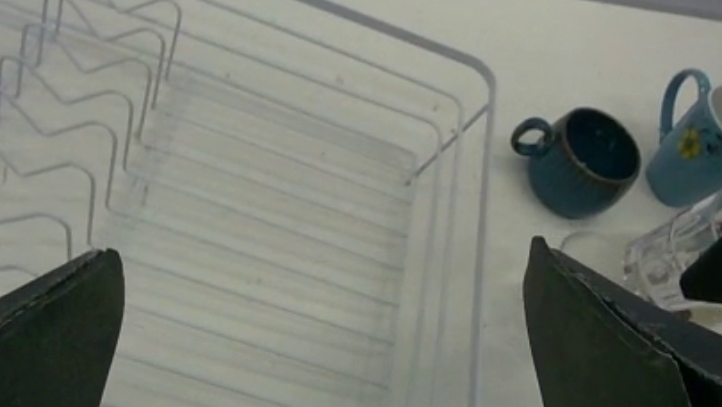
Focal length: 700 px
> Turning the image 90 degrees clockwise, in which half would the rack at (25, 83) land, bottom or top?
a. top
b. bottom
a. top
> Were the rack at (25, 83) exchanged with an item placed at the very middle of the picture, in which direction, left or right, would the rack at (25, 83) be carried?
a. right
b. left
a. right
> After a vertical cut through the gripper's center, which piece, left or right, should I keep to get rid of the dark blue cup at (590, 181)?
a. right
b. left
b. left
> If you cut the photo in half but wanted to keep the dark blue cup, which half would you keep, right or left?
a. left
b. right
b. right
